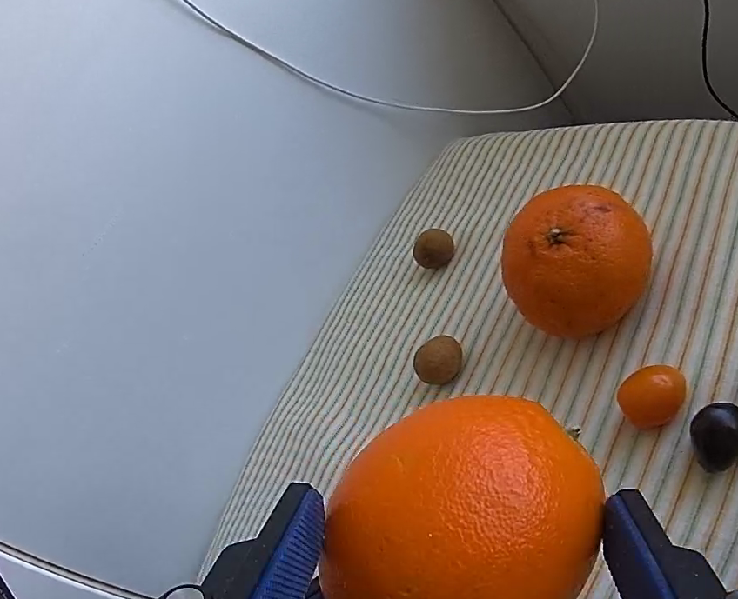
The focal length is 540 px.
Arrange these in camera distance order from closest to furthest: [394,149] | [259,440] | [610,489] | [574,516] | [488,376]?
1. [574,516]
2. [610,489]
3. [488,376]
4. [259,440]
5. [394,149]

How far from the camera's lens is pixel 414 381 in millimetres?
314

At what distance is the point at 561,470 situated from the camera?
105 millimetres

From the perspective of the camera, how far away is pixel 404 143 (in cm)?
44.0

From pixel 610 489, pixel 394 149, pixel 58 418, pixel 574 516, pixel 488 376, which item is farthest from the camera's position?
pixel 394 149

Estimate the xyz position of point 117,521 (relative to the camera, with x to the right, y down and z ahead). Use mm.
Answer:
(-191, 154, 340)

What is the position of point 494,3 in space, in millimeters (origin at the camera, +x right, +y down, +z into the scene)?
(113, -301, 471)

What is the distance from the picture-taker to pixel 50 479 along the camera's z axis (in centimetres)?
31.1

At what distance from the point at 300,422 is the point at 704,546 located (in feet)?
0.90

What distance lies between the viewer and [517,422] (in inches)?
4.47

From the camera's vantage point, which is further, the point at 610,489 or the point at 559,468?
the point at 610,489

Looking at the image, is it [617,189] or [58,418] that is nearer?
[617,189]

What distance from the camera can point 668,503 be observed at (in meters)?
0.17

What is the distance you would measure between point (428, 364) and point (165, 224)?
0.660 ft

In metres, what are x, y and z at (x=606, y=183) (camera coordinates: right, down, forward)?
(0.139, -0.073, 0.293)

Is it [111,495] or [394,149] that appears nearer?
[111,495]

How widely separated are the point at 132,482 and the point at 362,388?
0.605 feet

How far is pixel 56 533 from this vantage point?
312 millimetres

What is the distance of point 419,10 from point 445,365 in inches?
12.88

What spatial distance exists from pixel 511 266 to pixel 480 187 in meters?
0.15

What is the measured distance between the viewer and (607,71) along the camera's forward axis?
1.443 ft

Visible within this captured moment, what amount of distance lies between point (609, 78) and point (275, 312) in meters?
0.37

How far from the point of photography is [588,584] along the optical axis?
172 mm
